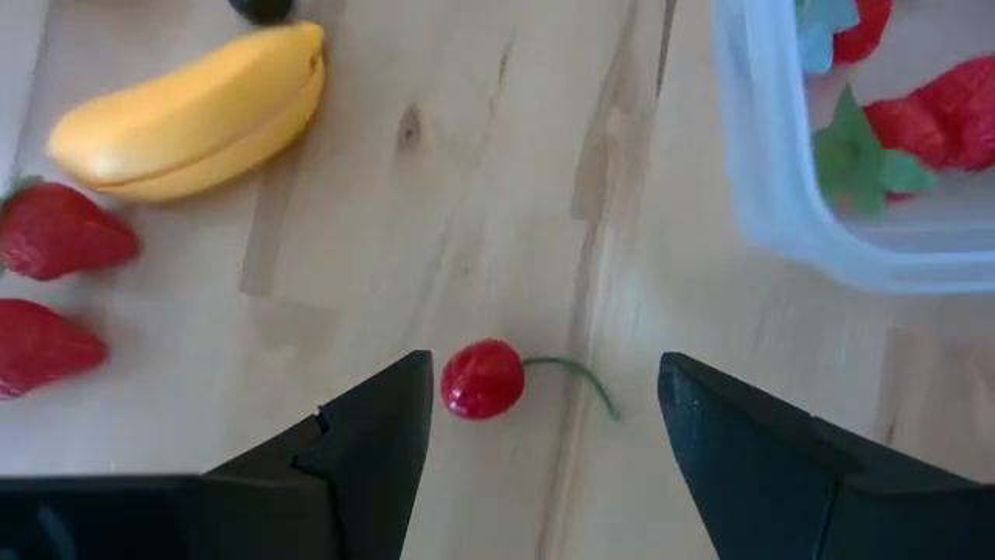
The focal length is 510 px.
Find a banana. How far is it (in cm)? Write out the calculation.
Position in the image: (157, 140)
Endpoints: (72, 176), (324, 71)
Size in pixels = √((324 − 72)² + (176 − 71)²) = 273 px
Physical size ≈ 8.5 cm
Distance = focal length × physical size / size in pixels = 510 × 8.5 / 273 = 15.9 cm
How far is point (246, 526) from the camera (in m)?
0.04
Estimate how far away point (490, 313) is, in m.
0.17
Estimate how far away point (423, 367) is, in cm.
9.7
